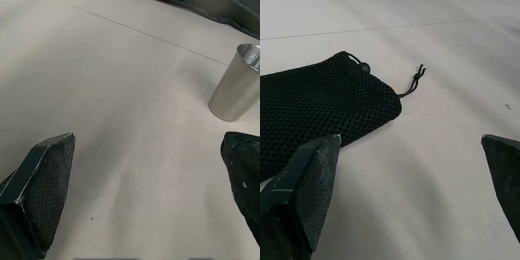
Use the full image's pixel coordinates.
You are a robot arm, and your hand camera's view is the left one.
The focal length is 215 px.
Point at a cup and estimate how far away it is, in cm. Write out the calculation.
Position in the image: (249, 82)
Opposite edges: (229, 65), (259, 99)
Apparent span = √((259 − 229)² + (99 − 65)²) = 45 px
Physical span ≈ 5.4 cm
Depth = focal length × physical span ÷ apparent span = 215 × 5.4 ÷ 45 = 25.8 cm
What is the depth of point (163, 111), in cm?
25.7
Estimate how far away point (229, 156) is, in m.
0.089
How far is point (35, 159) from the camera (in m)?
0.069
